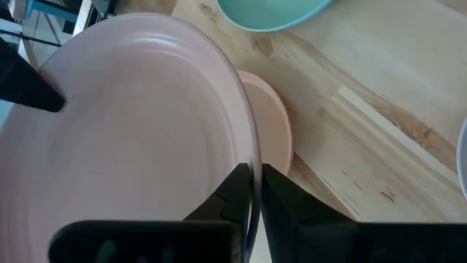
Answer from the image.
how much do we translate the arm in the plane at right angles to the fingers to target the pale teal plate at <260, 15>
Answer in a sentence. Before approaching the pale teal plate at <260, 15>, the arm must first move 20 millimetres right and 93 millimetres up.
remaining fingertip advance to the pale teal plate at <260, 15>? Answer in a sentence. In the gripper's forward direction, the gap from the tips to the pale teal plate at <260, 15> measures 226 millimetres.
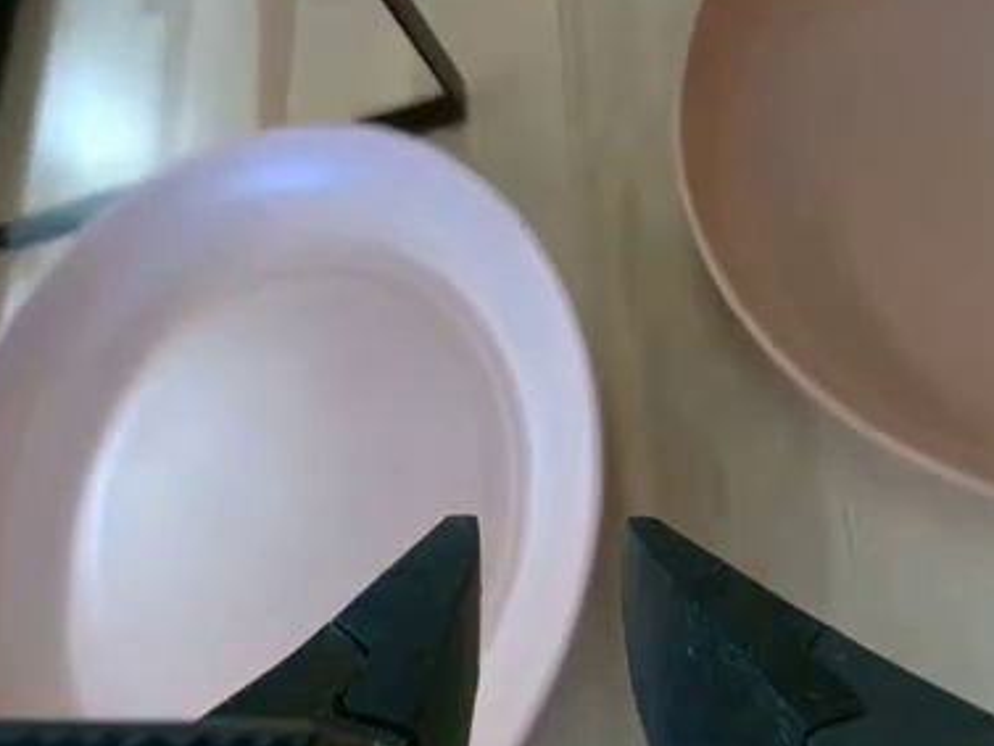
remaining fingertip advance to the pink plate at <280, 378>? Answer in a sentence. In the gripper's forward direction, the gap from the tips to the pink plate at <280, 378> measures 133 millimetres.
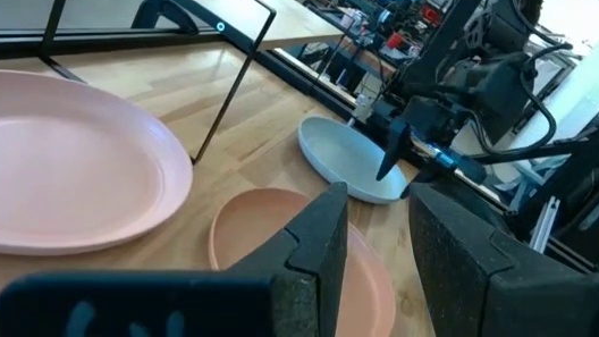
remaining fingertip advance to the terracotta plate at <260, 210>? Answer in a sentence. In the gripper's forward direction, the gap from the tips to the terracotta plate at <260, 210> measures 235 millimetres.
